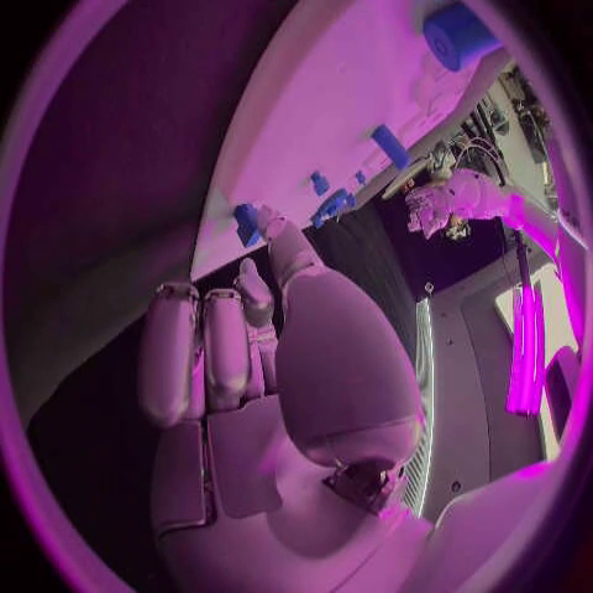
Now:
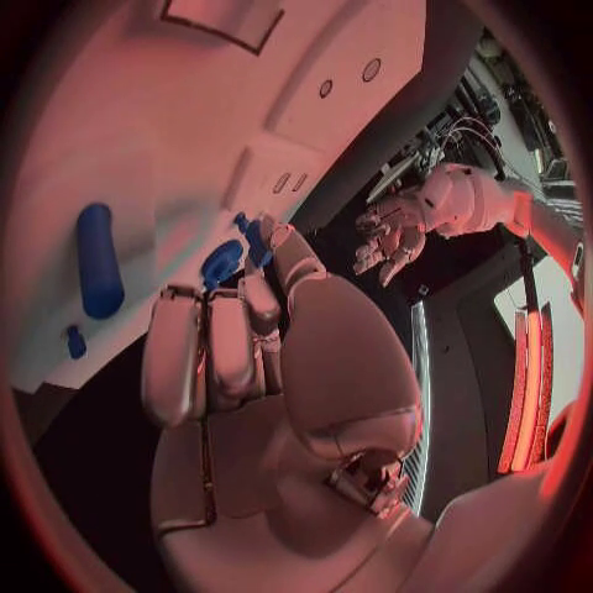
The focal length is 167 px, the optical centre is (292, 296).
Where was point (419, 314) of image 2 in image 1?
[424, 311]
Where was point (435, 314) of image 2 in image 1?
[440, 310]
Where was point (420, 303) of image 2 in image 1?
[425, 300]
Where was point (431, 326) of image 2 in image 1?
[436, 321]
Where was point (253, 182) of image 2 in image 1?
[381, 154]
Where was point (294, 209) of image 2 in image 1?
[365, 183]
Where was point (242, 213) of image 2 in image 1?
[360, 171]
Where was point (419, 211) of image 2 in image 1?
[445, 198]
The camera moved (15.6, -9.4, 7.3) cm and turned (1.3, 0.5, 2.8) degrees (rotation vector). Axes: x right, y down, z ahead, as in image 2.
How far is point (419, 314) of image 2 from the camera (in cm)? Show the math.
Match in image 1: (424, 311)
Lens distortion: too large to triangulate
Depth ≈ 208.7 cm
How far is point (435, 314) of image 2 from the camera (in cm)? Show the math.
Match in image 1: (440, 310)
Lens distortion: too large to triangulate
Depth ≈ 182.7 cm
